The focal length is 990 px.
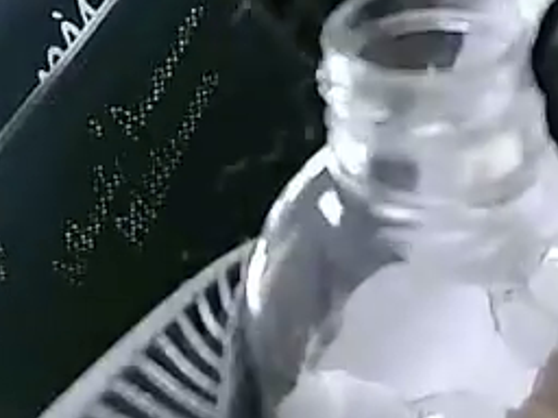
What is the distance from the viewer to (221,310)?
107 mm

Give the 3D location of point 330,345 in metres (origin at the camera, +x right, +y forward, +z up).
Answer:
(0.005, 0.095, -0.013)

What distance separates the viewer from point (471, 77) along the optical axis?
8.3 centimetres

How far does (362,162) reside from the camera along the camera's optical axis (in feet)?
0.30

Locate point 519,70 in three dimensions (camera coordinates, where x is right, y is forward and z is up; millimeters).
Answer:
(21, 83, 12)

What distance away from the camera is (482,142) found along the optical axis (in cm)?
8.6

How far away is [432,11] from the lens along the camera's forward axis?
0.09 meters

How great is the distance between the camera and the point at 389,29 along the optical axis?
3.42 inches

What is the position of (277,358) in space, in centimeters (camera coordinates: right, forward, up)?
(0.0, 9.9, -1.4)

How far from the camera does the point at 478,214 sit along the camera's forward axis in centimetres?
8.9

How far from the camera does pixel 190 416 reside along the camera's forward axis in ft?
0.31

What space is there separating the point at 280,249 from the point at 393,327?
1.6 centimetres

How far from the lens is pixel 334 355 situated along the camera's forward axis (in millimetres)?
94
